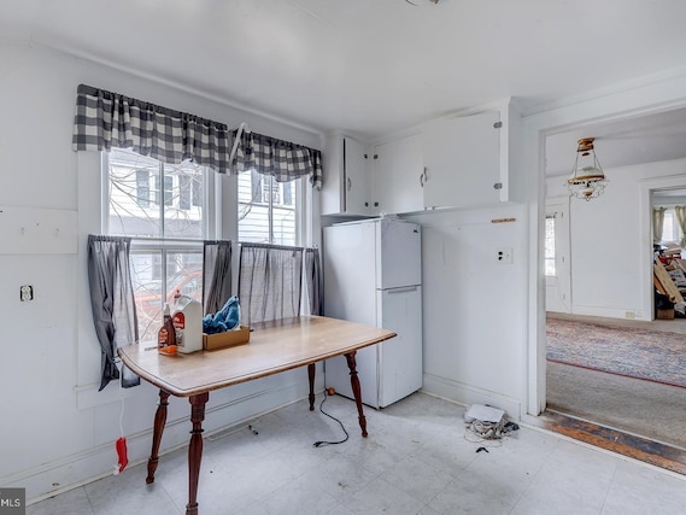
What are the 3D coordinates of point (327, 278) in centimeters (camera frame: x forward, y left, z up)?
(319, 15, -19)

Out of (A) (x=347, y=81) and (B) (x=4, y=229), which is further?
(A) (x=347, y=81)

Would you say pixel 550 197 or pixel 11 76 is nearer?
pixel 11 76

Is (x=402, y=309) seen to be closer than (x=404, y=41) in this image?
No

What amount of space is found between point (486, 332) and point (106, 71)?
10.5 ft

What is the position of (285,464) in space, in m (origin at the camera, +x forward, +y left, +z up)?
(2.06, 0.35, -1.25)

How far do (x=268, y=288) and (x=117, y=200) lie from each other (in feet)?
3.88

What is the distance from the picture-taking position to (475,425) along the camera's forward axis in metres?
2.52

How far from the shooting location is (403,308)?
2.99 m

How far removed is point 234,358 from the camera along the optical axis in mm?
1722

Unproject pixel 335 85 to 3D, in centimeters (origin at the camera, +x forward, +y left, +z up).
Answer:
(228, 5, 114)

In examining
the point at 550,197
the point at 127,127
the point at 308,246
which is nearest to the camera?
the point at 127,127

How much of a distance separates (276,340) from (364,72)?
1727 mm

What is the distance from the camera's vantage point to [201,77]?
7.01ft

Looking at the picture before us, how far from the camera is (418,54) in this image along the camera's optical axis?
1945 millimetres

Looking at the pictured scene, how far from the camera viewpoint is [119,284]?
194cm

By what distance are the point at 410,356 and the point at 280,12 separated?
2.64 meters

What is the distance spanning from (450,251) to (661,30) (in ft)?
5.91

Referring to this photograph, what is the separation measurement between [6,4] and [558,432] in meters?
3.88

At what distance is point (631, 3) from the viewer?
1575 millimetres

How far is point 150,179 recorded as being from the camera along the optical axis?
2192 mm

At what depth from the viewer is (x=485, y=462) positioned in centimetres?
214

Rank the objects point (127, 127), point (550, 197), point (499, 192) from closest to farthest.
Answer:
point (127, 127), point (499, 192), point (550, 197)
